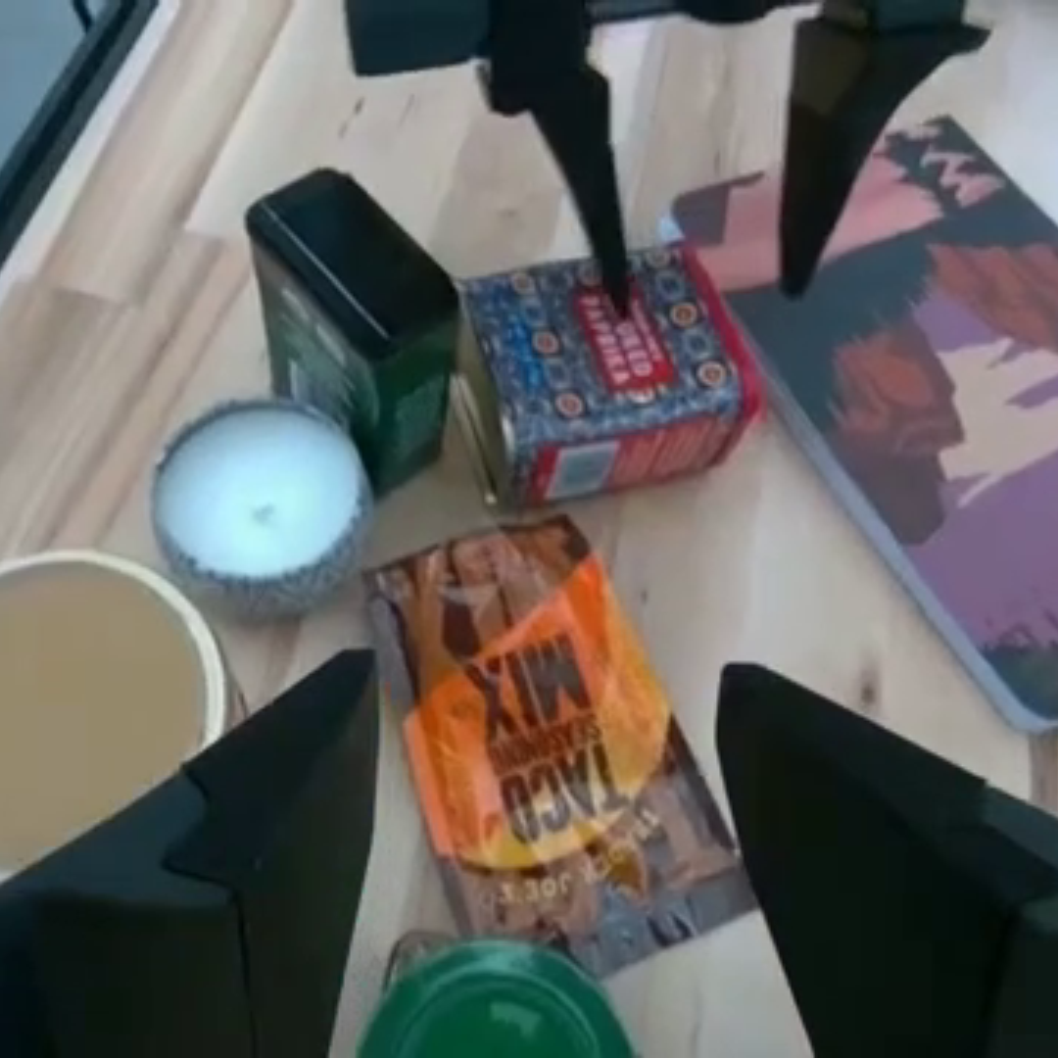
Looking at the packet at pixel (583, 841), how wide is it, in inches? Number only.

3

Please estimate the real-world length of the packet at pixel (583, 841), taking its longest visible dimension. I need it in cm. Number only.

12

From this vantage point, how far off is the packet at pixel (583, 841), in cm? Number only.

26

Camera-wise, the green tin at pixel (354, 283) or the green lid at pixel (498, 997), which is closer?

green lid

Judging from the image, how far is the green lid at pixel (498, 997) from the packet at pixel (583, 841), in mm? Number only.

117

